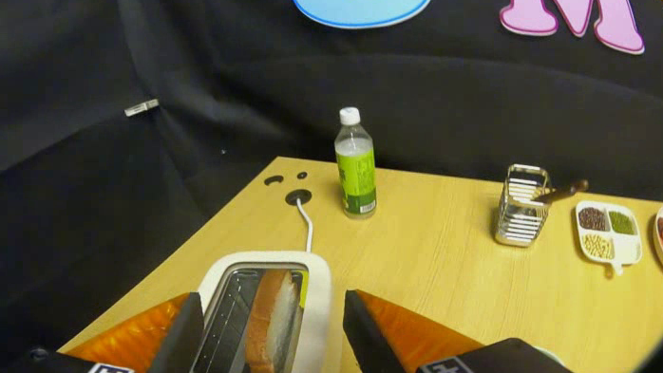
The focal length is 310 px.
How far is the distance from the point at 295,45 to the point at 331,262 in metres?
0.509

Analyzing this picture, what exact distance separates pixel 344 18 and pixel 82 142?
0.750 m

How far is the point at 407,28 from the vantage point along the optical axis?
0.501 meters

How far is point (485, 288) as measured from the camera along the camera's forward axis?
1.215 ft

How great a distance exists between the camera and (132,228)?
2.579 feet

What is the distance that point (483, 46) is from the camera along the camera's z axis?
46.4 cm

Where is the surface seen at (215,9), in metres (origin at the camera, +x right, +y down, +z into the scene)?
(-0.264, -0.502, 0.606)

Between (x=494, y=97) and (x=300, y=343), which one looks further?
(x=494, y=97)

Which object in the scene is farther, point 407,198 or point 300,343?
point 407,198

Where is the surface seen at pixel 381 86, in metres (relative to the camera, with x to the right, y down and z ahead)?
(0.108, -0.229, 0.600)

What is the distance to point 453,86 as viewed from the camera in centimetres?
54.0

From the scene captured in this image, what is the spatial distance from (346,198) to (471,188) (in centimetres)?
25.6

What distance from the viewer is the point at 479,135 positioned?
577 millimetres

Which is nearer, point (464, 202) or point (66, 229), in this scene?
point (464, 202)

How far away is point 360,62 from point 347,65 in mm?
31

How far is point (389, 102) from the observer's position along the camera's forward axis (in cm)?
61.6

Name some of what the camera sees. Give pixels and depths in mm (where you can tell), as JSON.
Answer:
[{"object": "white divided tray", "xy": [609, 232]}, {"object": "wire holder", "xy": [521, 204]}, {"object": "white toaster", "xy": [313, 351], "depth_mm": 181}, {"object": "green-labelled bottle", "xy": [355, 164], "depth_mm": 490}, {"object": "wooden table", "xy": [446, 266], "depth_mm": 417}]

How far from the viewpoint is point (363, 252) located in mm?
461
